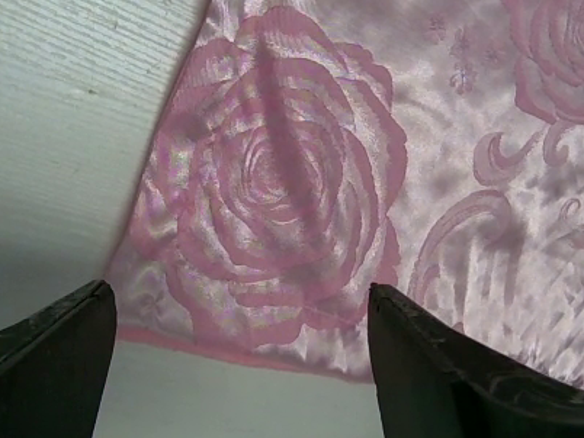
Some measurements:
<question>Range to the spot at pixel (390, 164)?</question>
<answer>It's 12.0 inches away.</answer>
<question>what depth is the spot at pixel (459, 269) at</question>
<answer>I'd estimate 13.4 inches.</answer>
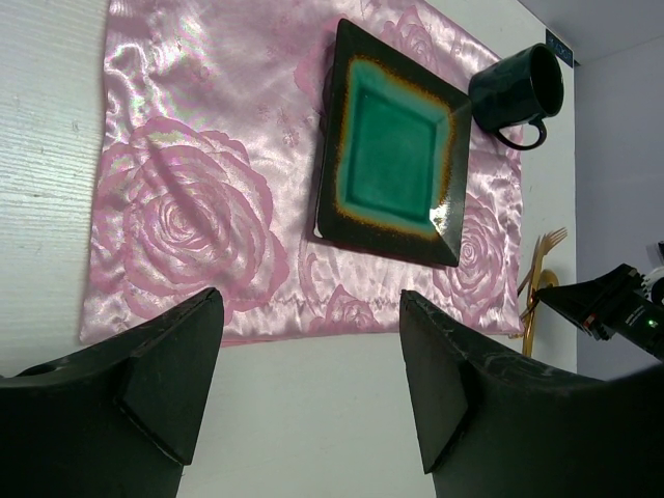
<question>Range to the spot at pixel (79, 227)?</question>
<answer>It's 10.5 inches away.</answer>
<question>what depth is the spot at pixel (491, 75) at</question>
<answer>I'd estimate 20.0 inches.</answer>
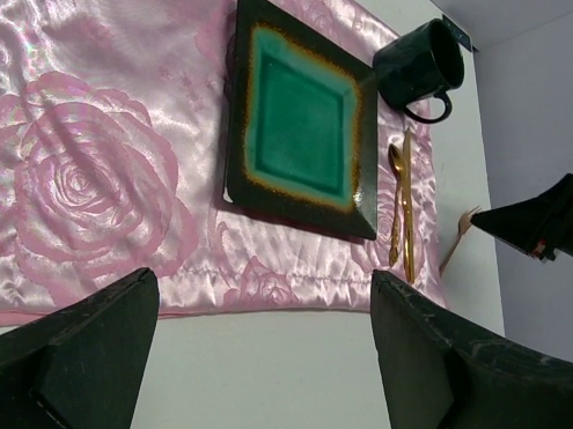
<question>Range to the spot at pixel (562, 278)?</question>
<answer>It's 29.3 inches away.</answer>
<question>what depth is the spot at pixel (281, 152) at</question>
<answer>I'd estimate 17.4 inches.</answer>
